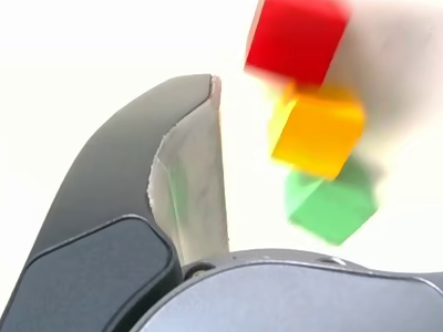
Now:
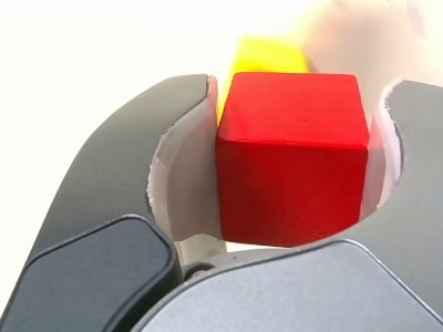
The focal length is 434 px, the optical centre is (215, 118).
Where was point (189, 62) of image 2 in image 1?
[239, 98]
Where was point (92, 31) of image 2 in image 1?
[142, 68]
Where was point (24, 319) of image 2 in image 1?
on the gripper
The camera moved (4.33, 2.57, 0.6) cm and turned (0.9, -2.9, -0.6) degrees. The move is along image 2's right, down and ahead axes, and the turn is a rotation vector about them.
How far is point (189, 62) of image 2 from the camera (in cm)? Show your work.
Same point in image 1: (239, 98)
Lens distortion: small
Without the rotation = (239, 98) rotated by (-0.9, 2.9, 0.6) degrees = (261, 105)
Shift in x = 261 - 189 = 72 px
Pixels from centre = 261 - 215 = 46 px
Depth = (focal length × move right - pixels from centre × move ahead) / shift = (434 × 4.33 - 46 × 0.6) / 72 = (1879.22 - 27.6) / 72 = 1851.62 / 72 = 25.7 cm
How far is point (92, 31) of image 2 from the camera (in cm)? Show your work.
Same point in image 1: (142, 68)
Lens distortion: small
Without the rotation = (142, 68) rotated by (-0.9, 2.9, 0.6) degrees = (165, 75)
Shift in x = 165 - 92 = 73 px
Pixels from centre = 165 - 215 = -50 px
Depth = (focal length × move right - pixels from centre × move ahead) / shift = (434 × 4.33 - (-50) × 0.6) / 73 = (1879.22 - (-30)) / 73 = 1909.22 / 73 = 26.2 cm
